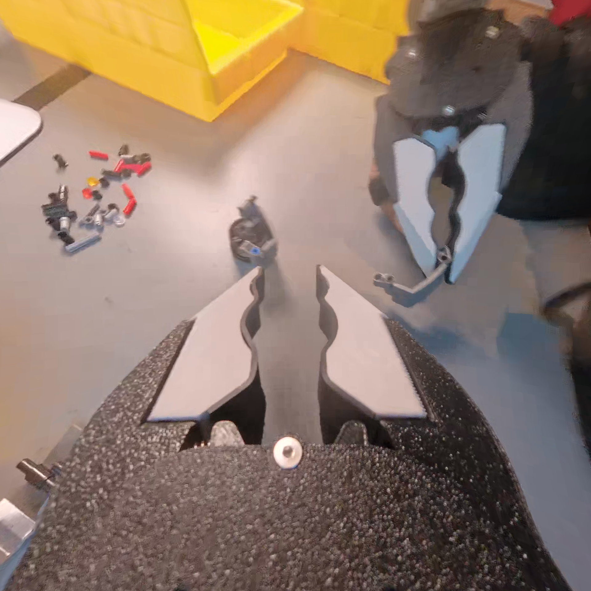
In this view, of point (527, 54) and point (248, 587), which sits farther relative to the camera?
point (527, 54)

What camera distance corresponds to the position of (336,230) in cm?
23.1

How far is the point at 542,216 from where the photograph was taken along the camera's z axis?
0.264 m

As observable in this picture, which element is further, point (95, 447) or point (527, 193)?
point (527, 193)

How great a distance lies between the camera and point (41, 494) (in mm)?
129

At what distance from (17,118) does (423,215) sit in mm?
375

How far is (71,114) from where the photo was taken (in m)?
0.252

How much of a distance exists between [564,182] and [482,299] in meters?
0.174

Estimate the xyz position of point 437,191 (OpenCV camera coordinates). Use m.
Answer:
(0.156, -0.113, 0.271)

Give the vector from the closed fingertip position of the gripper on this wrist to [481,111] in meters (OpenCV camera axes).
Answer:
(0.121, -0.105, 0.008)

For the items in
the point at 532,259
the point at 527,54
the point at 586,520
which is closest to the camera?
the point at 586,520

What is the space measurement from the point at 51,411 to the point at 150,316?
7.3 centimetres

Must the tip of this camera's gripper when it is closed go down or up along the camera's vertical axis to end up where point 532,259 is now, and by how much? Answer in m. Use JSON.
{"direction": "up", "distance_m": 0.021}

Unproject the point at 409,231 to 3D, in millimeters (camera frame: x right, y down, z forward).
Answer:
(84, -47, 183)

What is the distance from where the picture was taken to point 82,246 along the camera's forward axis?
192mm

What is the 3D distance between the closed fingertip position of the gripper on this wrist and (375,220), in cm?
13.2

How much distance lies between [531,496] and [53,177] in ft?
1.414

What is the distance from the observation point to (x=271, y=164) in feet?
0.845

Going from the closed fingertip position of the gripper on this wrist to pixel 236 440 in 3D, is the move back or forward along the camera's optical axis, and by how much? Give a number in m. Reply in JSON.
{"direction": "back", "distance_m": 0.095}

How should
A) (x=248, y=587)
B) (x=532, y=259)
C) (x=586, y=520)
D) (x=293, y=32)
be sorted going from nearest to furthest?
(x=248, y=587) < (x=586, y=520) < (x=532, y=259) < (x=293, y=32)

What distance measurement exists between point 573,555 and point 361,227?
0.257 m

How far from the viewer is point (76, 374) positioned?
0.155 m

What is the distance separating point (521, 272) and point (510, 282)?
0.064 ft

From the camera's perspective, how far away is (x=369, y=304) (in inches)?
4.08

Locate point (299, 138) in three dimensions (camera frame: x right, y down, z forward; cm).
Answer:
(0.4, -17.7, 28.1)

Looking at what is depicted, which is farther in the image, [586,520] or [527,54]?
[527,54]

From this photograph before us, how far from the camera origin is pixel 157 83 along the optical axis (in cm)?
25.6
